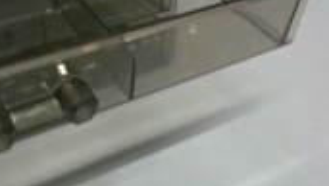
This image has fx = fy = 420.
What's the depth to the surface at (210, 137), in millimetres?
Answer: 226 mm.
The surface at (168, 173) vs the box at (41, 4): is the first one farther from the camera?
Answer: Yes.
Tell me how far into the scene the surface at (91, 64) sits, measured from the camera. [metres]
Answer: 0.124 m.
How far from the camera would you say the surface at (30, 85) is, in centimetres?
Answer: 11.5 cm.
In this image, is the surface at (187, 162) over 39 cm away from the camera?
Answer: No.
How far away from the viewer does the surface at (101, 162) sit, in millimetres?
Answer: 207 mm.
